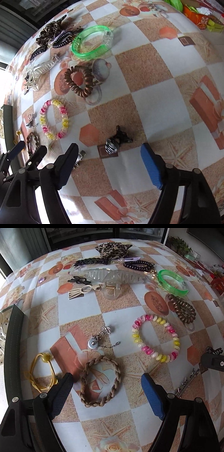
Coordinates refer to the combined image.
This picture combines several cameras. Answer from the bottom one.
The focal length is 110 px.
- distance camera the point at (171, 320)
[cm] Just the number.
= 15.0
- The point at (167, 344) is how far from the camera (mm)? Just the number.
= 134
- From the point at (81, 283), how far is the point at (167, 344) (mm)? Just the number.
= 171
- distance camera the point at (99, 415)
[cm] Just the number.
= 10.1
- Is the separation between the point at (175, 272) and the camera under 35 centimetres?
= Yep
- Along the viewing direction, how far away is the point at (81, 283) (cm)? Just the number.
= 16.3
